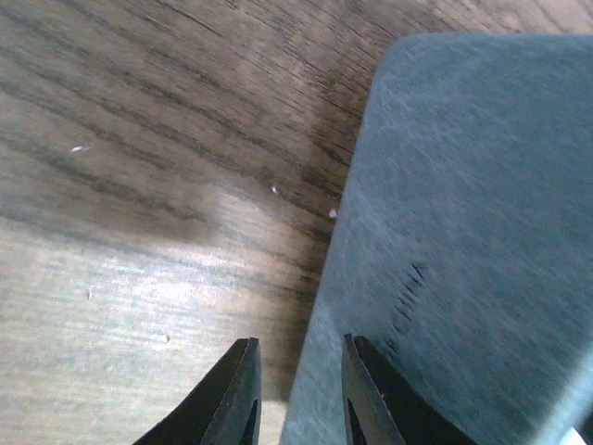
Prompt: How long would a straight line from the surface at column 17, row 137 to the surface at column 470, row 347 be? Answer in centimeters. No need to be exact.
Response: ~11 centimeters.

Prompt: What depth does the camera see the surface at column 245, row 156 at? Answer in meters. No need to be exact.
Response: ~0.11 meters.

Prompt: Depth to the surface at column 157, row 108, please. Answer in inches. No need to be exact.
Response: ~4 inches.

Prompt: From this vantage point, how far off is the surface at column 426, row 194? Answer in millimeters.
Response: ~81 millimeters.

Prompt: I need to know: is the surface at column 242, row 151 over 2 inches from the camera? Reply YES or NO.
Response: YES.

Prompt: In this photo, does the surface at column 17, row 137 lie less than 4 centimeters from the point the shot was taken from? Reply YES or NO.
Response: NO.

